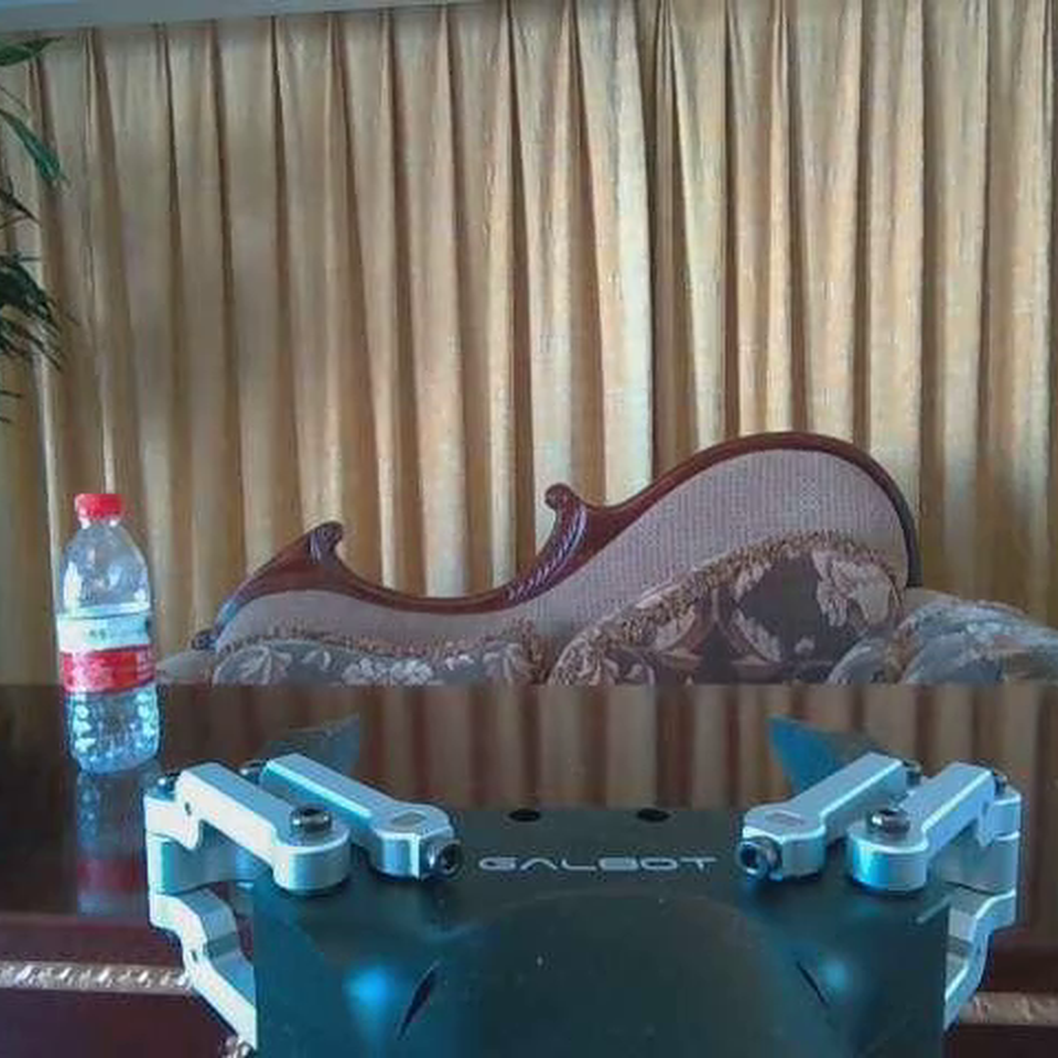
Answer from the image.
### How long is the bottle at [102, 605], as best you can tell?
20.6 centimeters

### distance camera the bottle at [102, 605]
62.6 centimeters

